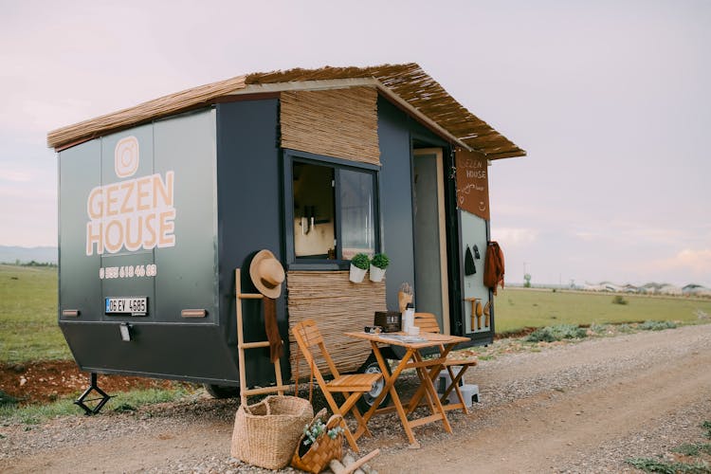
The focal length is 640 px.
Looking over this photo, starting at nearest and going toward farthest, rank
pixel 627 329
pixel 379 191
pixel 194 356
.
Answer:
pixel 194 356
pixel 379 191
pixel 627 329

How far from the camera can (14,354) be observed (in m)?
11.0

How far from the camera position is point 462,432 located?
19.2 ft

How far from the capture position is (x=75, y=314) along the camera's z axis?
658cm

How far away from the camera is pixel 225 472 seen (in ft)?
14.7

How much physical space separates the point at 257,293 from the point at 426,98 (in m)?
3.17

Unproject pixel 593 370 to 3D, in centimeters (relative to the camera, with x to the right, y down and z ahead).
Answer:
(366, 205, 977)

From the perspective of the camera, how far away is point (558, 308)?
26406 mm

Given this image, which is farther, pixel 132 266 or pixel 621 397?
pixel 621 397

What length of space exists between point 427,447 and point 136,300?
2951mm

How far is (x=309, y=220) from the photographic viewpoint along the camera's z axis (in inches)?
344

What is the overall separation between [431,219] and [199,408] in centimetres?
368

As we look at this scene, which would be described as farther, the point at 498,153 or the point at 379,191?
the point at 498,153

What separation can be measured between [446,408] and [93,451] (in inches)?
130

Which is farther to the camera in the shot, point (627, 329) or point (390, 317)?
point (627, 329)

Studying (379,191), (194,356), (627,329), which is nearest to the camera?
(194,356)

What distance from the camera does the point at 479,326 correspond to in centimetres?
848

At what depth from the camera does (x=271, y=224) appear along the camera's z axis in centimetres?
562

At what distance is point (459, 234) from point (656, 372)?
4021 millimetres

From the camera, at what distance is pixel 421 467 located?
4742mm

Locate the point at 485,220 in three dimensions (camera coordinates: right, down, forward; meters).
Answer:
(1.83, -0.23, 8.91)

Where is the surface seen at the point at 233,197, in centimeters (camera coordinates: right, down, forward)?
(-102, -33, 534)

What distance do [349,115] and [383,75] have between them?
54 centimetres
